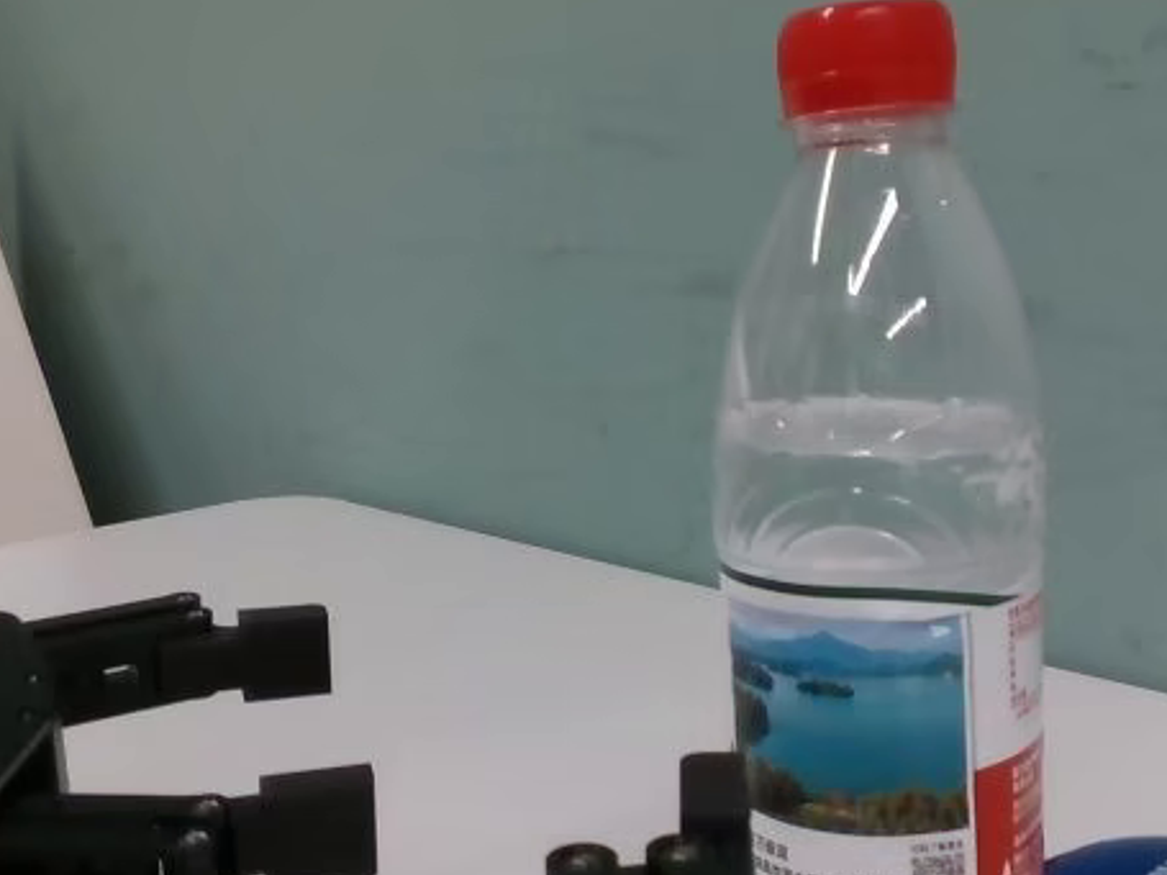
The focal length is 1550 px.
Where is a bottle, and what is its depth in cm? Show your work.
Position in the image: (881, 432)
Edges: (716, 484), (1042, 484)
Apparent size = 1042 − 716 = 326 px
Actual size ≈ 6.0 cm
Distance from the camera = focal length × actual size ÷ apparent size = 1550 × 6.0 ÷ 326 = 28.5 cm
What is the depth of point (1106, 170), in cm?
55.4
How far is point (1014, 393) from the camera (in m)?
0.285
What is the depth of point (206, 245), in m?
1.074
